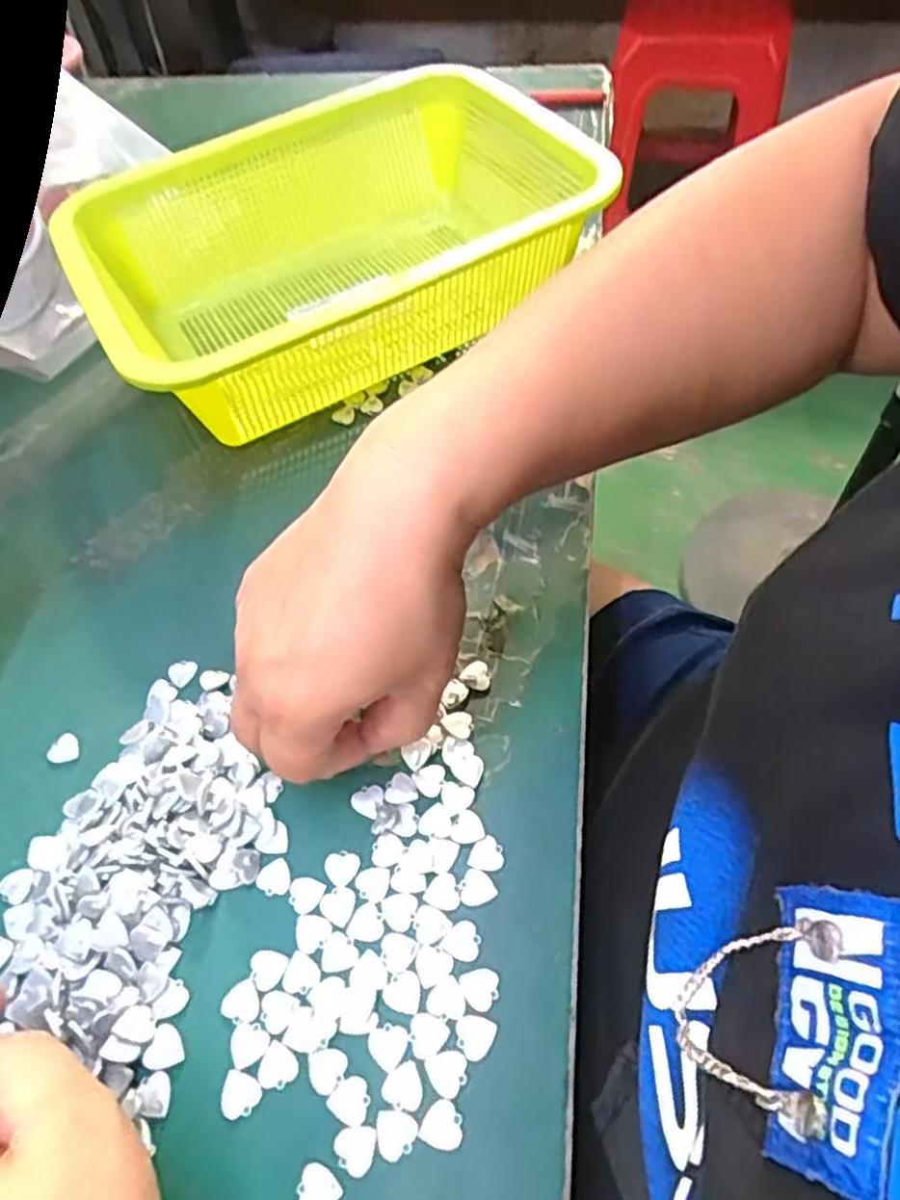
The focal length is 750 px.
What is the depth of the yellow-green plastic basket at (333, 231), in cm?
41.3
